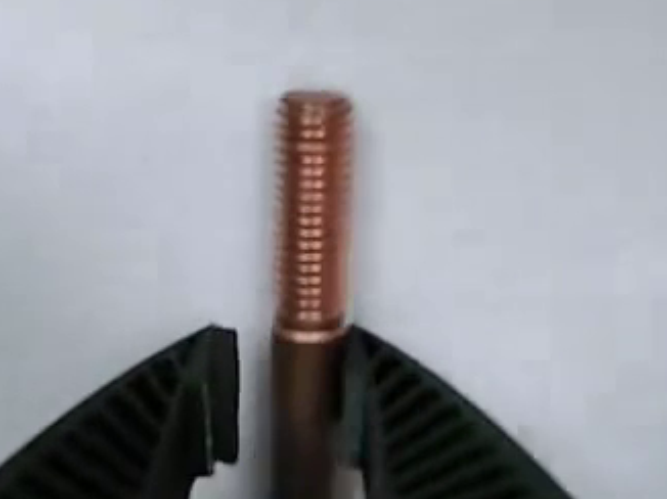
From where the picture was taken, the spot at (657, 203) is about twelve centimetres away.
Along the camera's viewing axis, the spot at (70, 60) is twelve centimetres out.
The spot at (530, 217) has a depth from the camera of twelve centimetres.
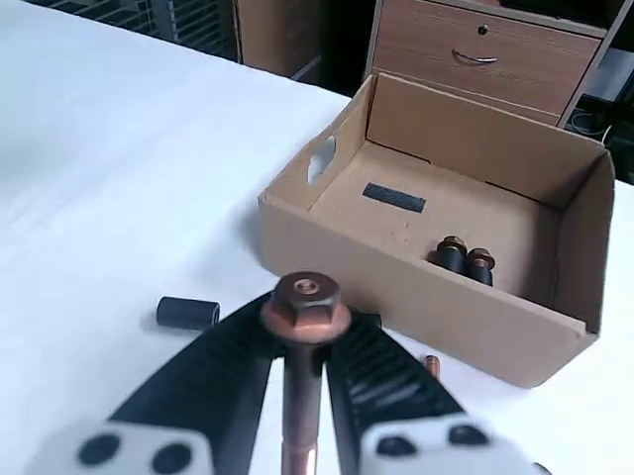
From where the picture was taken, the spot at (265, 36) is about one hundred twenty-five centimetres away.
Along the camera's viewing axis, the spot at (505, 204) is thirty-seven centimetres out.
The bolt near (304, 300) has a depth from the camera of twelve centimetres.
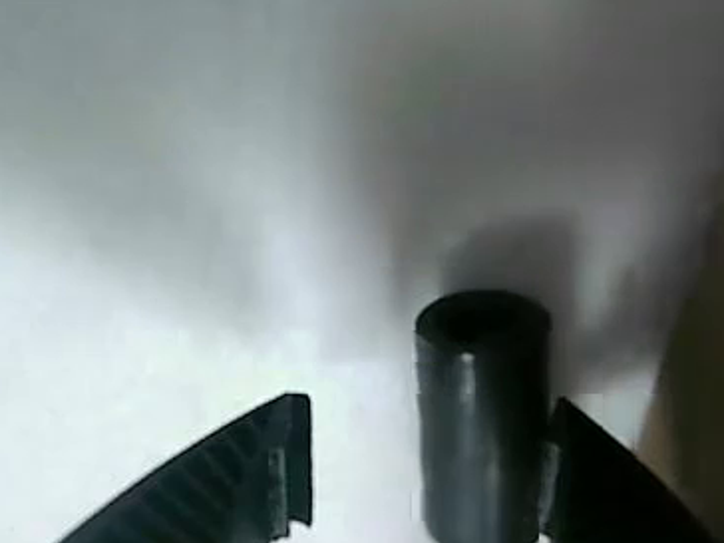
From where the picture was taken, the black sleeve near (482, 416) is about eleven centimetres away.
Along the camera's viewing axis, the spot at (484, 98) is eleven centimetres out.
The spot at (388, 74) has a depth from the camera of eleven centimetres.
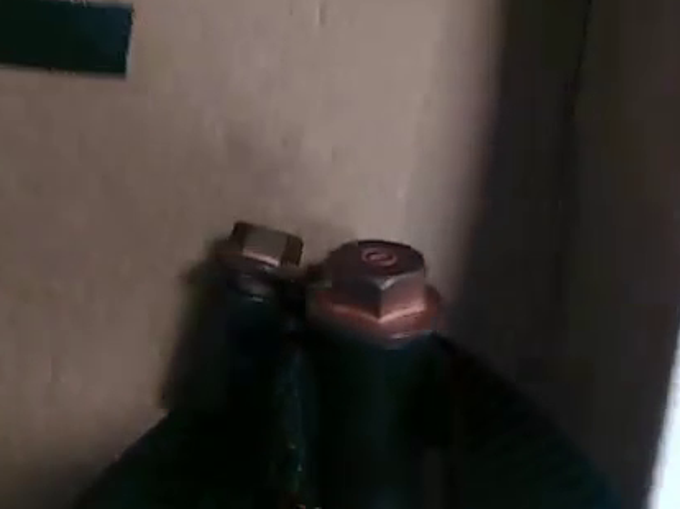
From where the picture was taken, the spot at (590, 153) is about fifteen centimetres away.
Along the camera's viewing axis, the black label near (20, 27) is eighteen centimetres out.
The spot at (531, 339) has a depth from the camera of sixteen centimetres.
